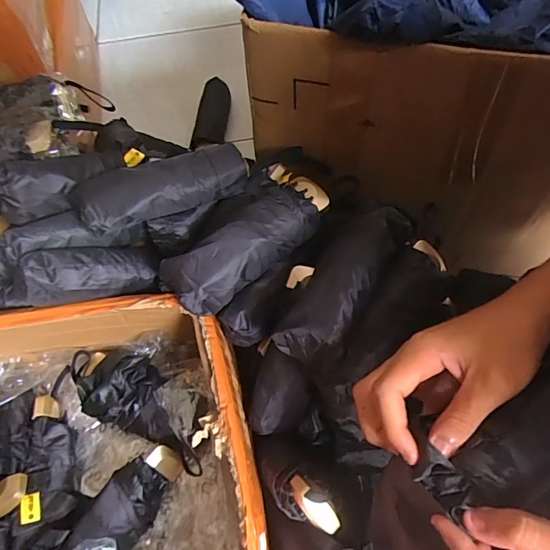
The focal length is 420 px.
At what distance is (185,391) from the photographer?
484 millimetres

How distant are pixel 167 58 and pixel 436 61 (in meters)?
0.720

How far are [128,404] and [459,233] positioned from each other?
445 mm

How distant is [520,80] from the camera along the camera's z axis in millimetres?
342

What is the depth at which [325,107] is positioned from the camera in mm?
421

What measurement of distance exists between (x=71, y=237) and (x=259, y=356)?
0.221m

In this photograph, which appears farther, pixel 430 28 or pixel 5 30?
pixel 5 30

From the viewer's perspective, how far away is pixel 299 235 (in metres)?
0.401

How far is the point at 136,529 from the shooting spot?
43.1 centimetres

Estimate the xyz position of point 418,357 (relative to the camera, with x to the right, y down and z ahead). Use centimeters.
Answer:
(8.8, 5.1, 26.0)

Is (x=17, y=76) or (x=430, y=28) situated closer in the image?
(x=430, y=28)

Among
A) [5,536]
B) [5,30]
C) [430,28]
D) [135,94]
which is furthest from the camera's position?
[135,94]

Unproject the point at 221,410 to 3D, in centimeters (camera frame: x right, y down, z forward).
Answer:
(-4.5, 11.4, 35.3)

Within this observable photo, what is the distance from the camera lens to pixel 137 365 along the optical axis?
19.67 inches

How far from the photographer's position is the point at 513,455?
24.7cm

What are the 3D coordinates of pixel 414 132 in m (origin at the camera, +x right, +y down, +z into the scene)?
(0.136, -0.139, 0.410)

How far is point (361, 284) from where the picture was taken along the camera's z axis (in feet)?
1.148

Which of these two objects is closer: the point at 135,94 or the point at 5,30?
the point at 5,30

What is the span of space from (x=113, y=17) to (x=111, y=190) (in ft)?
2.699

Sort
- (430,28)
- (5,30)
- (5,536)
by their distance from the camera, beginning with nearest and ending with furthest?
(430,28) → (5,536) → (5,30)

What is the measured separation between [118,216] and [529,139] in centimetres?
38.9

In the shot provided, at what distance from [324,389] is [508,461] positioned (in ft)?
0.507

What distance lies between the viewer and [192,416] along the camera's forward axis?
476 millimetres
